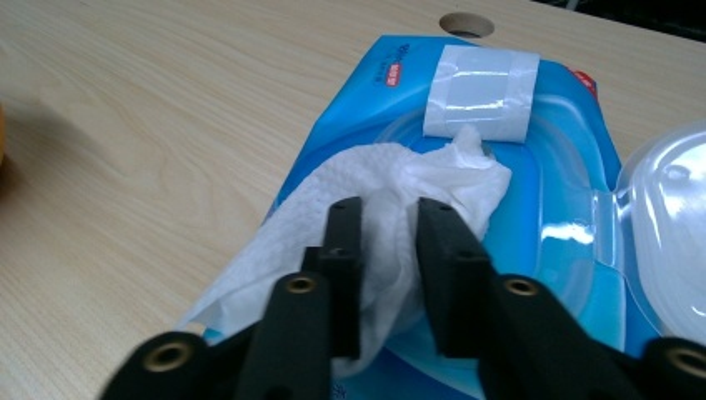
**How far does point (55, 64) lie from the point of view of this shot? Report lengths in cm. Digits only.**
28.9

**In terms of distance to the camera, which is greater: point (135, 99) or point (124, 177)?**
point (135, 99)

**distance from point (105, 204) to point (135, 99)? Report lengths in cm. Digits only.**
9.8

